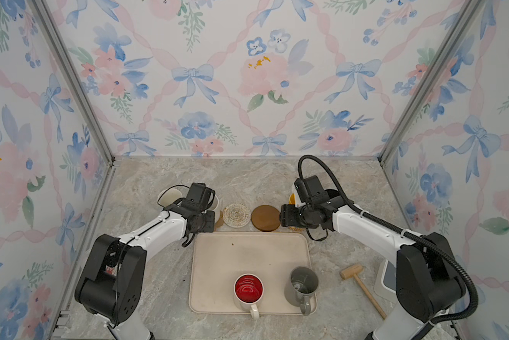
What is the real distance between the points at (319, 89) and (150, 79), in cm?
59.3
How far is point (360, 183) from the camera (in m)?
1.149
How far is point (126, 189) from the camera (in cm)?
112.8
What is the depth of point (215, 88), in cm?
101.8
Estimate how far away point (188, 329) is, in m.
0.811
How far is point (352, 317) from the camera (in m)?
0.831
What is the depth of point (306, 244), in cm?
96.1
